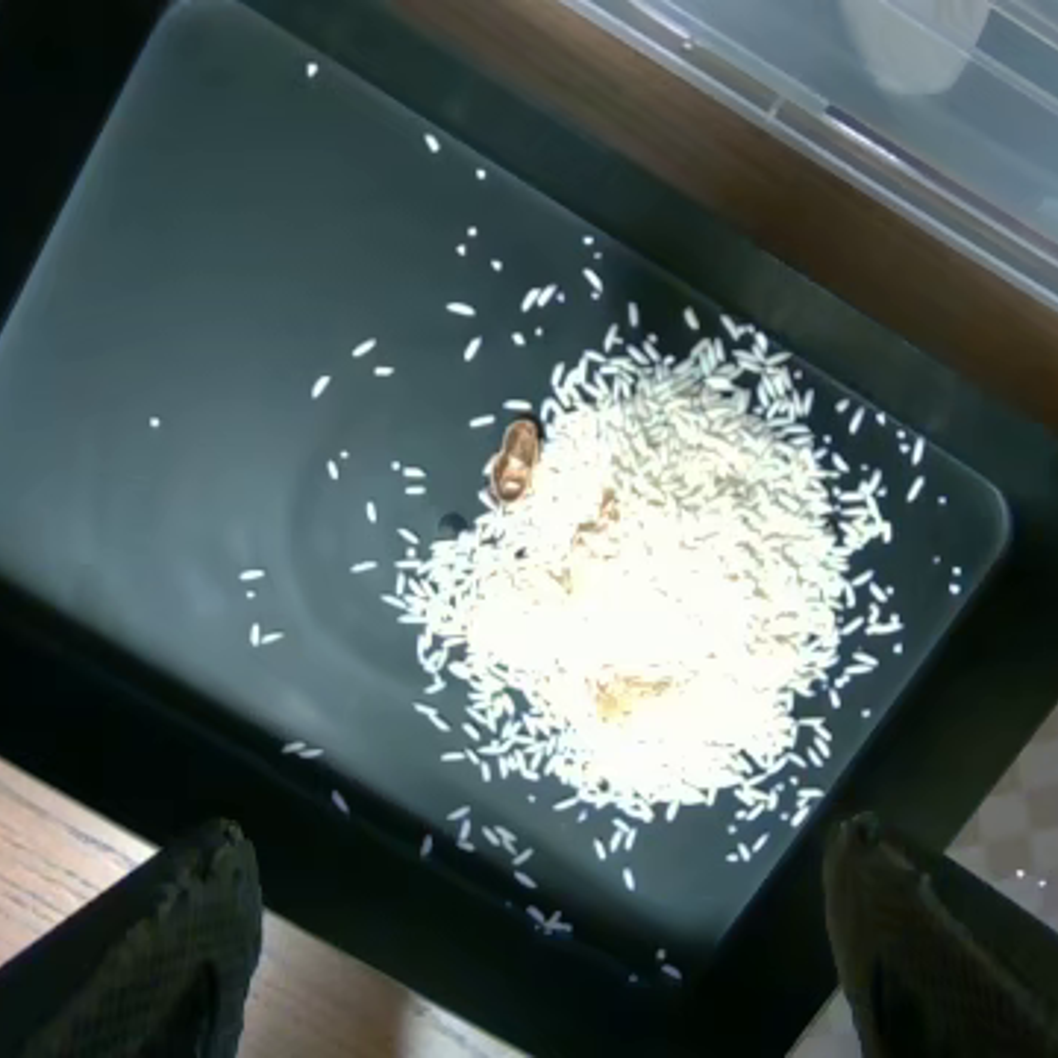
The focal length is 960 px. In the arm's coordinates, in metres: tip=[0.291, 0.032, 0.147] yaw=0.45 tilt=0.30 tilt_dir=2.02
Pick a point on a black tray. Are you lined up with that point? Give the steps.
Black tray: at (268, 210)
Where the gripper would land: (529, 572)
Offset right in the picture ~ -0.065 m
Offset up in the picture ~ 0.090 m
Picture right, in the arm's axes = (cos(yaw), sin(yaw)) = (cos(0.45), sin(0.45)) = (0.900, 0.435)
Picture up, in the arm's axes = (-sin(yaw), cos(yaw)) = (-0.435, 0.900)
Move = offset right * picture right + offset up * picture up = -0.065 * (0.900, 0.435) + 0.090 * (-0.435, 0.900) = (-0.098, 0.053) m
New position = tip + move = (0.291, 0.032) + (-0.098, 0.053) = (0.193, 0.085) m
Length of the move = sqrt((-0.098)**2 + 0.053**2) = 0.111 m
Lined up (within 0.02 m)? 0.111 >= 0.02, so no
